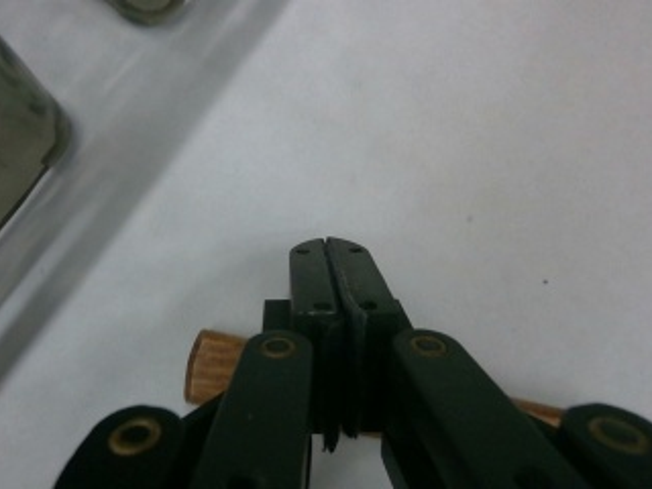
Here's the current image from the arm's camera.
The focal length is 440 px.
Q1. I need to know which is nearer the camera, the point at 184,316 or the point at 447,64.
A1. The point at 184,316.

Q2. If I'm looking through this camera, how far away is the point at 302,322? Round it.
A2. 7 centimetres.

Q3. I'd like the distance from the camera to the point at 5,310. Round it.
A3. 10 centimetres.

